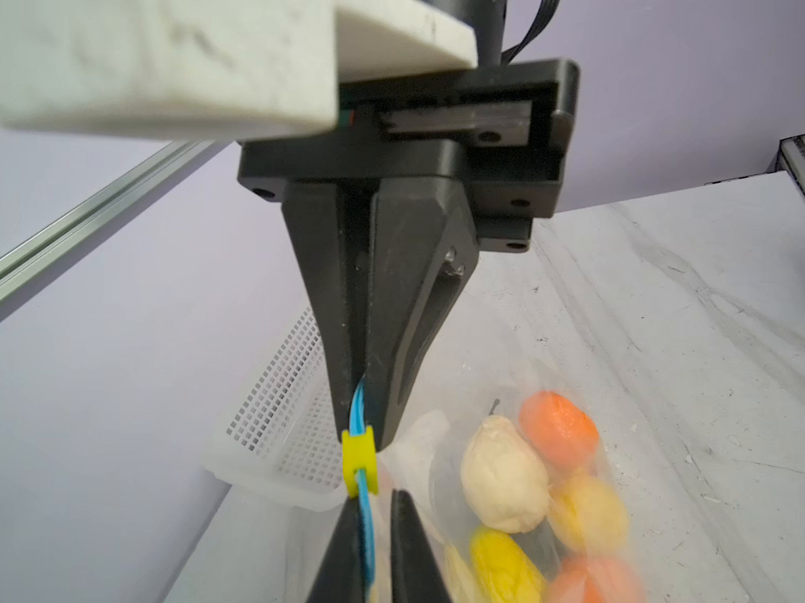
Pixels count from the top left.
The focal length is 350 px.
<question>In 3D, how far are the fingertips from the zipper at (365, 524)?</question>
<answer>My estimate: 12 millimeters.</answer>
